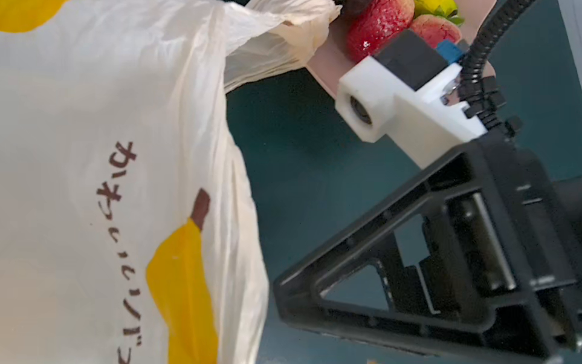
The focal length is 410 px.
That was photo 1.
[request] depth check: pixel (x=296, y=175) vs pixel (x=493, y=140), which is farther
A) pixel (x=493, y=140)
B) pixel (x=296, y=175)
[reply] B
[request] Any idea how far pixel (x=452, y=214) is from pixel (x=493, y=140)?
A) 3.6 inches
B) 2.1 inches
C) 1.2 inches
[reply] C
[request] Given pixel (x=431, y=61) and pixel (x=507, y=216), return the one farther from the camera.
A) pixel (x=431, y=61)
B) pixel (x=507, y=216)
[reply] A
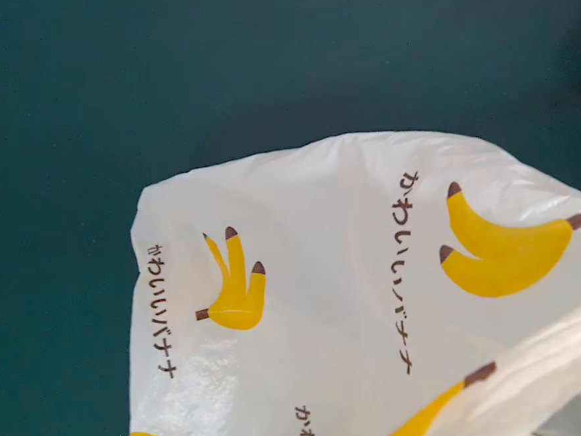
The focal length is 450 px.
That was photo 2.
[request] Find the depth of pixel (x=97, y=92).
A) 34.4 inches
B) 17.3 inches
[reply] B
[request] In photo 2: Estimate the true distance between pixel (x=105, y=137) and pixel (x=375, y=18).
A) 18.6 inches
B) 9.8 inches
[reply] B
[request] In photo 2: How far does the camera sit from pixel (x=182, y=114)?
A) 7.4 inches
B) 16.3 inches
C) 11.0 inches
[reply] B
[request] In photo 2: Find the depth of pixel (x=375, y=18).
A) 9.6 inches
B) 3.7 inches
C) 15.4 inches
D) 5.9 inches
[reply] C
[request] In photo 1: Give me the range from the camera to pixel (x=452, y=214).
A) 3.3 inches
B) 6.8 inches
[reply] B
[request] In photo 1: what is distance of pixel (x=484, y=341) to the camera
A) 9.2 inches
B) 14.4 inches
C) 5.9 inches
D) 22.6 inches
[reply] C
